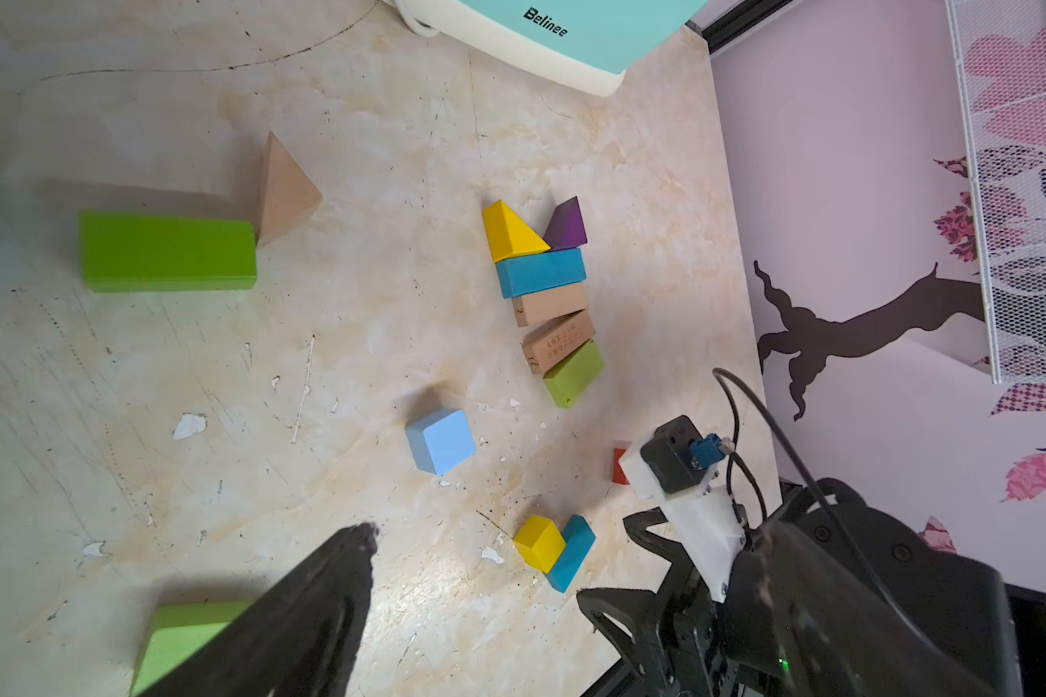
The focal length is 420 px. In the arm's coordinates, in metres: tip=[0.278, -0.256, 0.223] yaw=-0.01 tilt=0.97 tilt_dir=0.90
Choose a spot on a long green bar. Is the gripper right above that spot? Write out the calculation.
Long green bar: pixel (167, 250)
Spot straight below the gripper: (325, 473)
Error right in the picture ≈ -0.085 m
Error up in the picture ≈ 0.099 m
Picture right, in the arm's axes = (cos(yaw), sin(yaw)) = (cos(-0.01), sin(-0.01)) = (1.000, -0.010)
Picture up, in the arm's axes = (-sin(yaw), cos(yaw)) = (0.010, 1.000)
Move = error right × picture right + error up × picture up = -0.085 × (1.000, -0.010) + 0.099 × (0.010, 1.000) = (-0.084, 0.100) m
New position = tip + move = (0.278, -0.256) + (-0.084, 0.100) = (0.194, -0.156) m
Length of the move = √((-0.084)² + 0.100²) = 0.131 m
Lined up (within 0.02 m)? 0.131 ≥ 0.02, so no
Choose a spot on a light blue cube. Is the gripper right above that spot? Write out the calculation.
Light blue cube: pixel (441, 440)
Spot straight below the gripper: (325, 473)
Error right in the picture ≈ 0.058 m
Error up in the picture ≈ 0.017 m
Picture right, in the arm's axes = (cos(yaw), sin(yaw)) = (cos(-0.01), sin(-0.01)) = (1.000, -0.010)
Picture up, in the arm's axes = (-sin(yaw), cos(yaw)) = (0.010, 1.000)
Move = error right × picture right + error up × picture up = 0.058 × (1.000, -0.010) + 0.017 × (0.010, 1.000) = (0.058, 0.016) m
New position = tip + move = (0.278, -0.256) + (0.058, 0.016) = (0.336, -0.240) m
Length of the move = √(0.058² + 0.016²) = 0.060 m
Lined up (within 0.02 m)? 0.060 ≥ 0.02, so no
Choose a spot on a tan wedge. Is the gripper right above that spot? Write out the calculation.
Tan wedge: pixel (285, 192)
Spot straight below the gripper: (325, 473)
Error right in the picture ≈ -0.045 m
Error up in the picture ≈ 0.142 m
Picture right, in the arm's axes = (cos(yaw), sin(yaw)) = (cos(-0.01), sin(-0.01)) = (1.000, -0.010)
Picture up, in the arm's axes = (-sin(yaw), cos(yaw)) = (0.010, 1.000)
Move = error right × picture right + error up × picture up = -0.045 × (1.000, -0.010) + 0.142 × (0.010, 1.000) = (-0.044, 0.142) m
New position = tip + move = (0.278, -0.256) + (-0.044, 0.142) = (0.234, -0.114) m
Length of the move = √((-0.044)² + 0.142²) = 0.149 m
Lined up (within 0.02 m)? 0.149 ≥ 0.02, so no
